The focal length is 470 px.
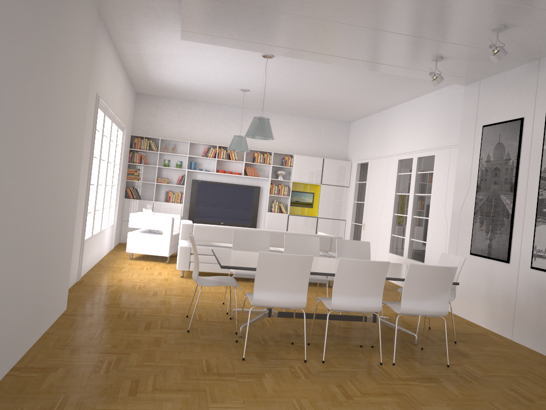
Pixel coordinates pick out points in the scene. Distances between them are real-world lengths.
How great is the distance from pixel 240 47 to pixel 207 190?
18.0 ft

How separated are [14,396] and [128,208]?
811cm

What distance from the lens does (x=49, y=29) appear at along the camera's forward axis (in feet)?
11.2

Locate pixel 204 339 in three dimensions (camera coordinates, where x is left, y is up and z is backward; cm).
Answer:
(64, -135, -440)

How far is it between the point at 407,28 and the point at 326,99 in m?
4.72

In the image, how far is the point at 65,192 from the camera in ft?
14.3

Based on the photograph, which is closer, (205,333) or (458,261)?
(205,333)

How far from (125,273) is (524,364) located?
5.40 metres

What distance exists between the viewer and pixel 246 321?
17.1 feet

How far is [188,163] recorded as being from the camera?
37.2 feet

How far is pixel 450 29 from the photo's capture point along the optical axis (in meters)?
4.96

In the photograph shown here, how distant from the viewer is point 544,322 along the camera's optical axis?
5.11 meters

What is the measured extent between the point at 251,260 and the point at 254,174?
6667 millimetres

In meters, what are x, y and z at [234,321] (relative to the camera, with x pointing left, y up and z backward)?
(0.41, -1.37, -5.14)

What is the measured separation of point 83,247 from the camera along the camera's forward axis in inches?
250

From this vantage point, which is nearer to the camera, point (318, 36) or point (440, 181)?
point (318, 36)

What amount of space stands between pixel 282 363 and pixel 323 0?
11.1 ft

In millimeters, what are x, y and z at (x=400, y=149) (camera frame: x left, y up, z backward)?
(-2501, 897, -9259)

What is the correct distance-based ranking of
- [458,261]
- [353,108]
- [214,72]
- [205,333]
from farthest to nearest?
[353,108] → [214,72] → [458,261] → [205,333]

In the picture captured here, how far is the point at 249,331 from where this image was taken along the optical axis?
4830 millimetres

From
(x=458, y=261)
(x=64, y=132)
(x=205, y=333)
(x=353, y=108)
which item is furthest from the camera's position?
(x=353, y=108)

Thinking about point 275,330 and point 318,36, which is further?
point 318,36

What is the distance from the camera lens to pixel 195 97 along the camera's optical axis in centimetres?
1099
